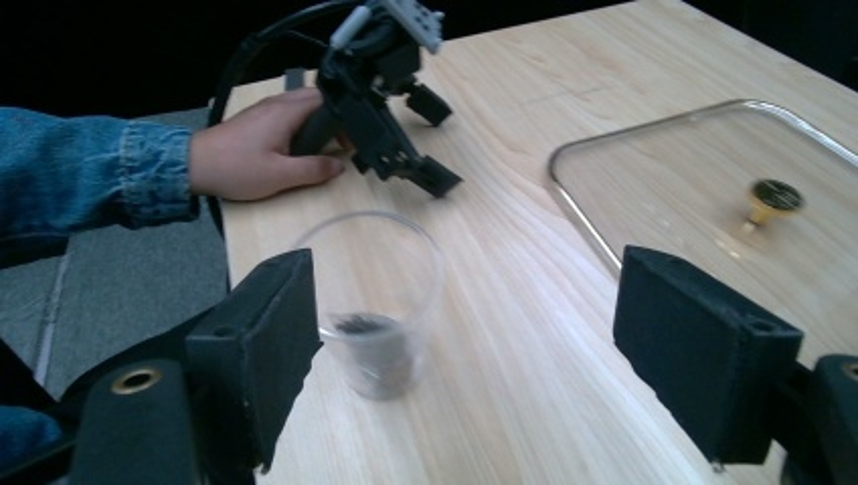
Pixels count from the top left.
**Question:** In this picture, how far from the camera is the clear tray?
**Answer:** 13.9 inches

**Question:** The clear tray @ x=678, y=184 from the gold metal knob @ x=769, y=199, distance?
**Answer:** 2.5 inches

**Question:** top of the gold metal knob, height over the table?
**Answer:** 1.2 inches

